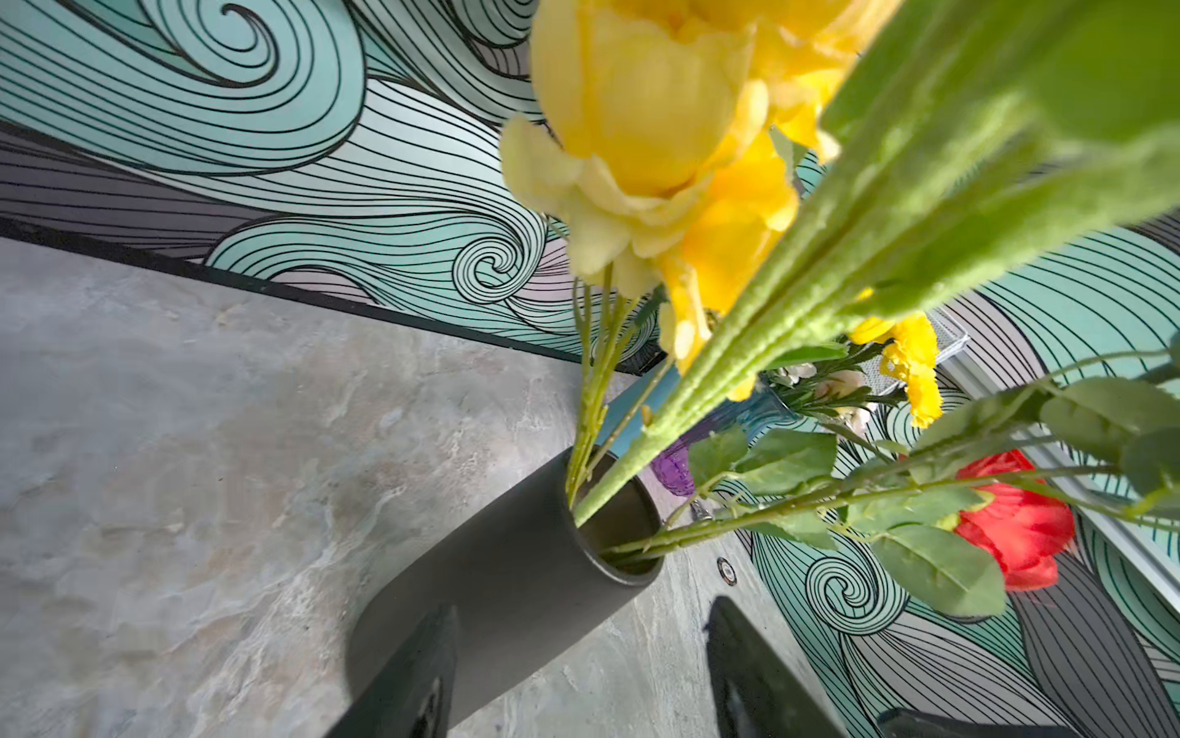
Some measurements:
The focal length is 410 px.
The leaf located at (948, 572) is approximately 3.3 centimeters in width.
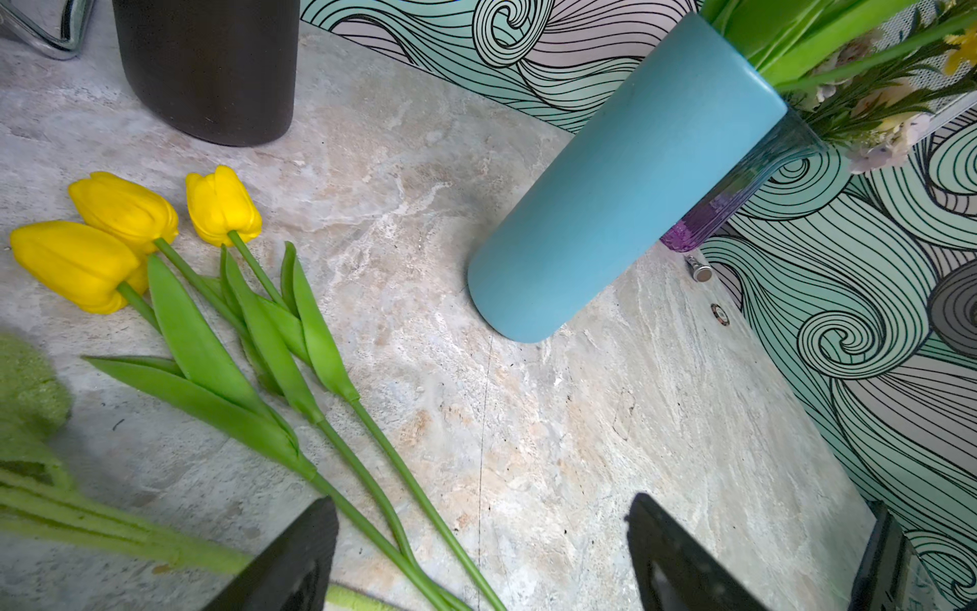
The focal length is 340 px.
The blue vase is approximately 8.2 centimeters in width.
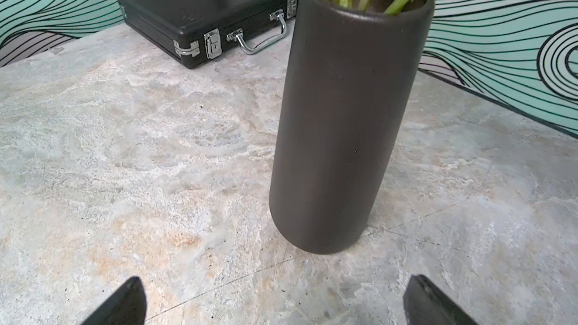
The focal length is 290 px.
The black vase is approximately 7.8 centimeters in width.
